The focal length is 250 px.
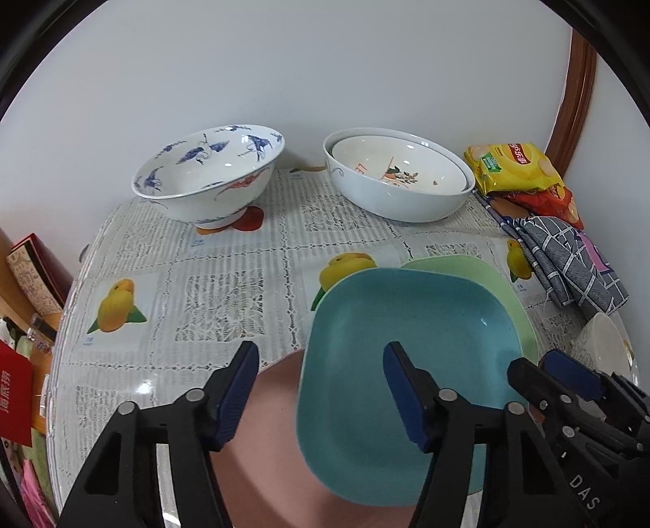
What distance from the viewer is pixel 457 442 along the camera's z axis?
0.050 m

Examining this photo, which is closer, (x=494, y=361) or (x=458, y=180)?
(x=494, y=361)

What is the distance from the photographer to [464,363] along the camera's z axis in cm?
13.9

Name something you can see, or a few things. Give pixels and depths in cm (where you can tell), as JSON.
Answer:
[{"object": "blue-patterned bowl", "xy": [207, 179], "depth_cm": 29.7}, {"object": "green square plate", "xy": [508, 292], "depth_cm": 19.5}, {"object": "blue square plate", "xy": [414, 354]}, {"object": "large white bowl", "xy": [402, 194], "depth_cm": 21.9}, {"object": "pink plate", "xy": [269, 438], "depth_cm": 14.2}]

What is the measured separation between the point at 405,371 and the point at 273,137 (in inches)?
11.15

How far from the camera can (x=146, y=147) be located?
0.274 m

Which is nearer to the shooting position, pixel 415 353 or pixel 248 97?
pixel 415 353

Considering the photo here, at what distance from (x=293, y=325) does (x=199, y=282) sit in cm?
10.4

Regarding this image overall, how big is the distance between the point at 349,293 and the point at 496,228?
0.300 m

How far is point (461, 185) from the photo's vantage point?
0.262 m

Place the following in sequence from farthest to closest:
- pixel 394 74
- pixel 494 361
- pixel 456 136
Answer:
pixel 456 136 > pixel 394 74 > pixel 494 361

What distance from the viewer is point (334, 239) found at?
10.33 inches

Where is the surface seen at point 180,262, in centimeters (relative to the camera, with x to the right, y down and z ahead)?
(-14.8, -2.1, 23.5)

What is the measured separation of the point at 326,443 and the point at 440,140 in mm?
479

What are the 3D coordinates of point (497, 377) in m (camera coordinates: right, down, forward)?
(0.117, 0.063, 0.127)

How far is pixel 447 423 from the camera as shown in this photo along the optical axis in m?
0.059

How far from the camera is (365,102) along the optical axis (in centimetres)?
30.3

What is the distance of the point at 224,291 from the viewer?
0.710 feet
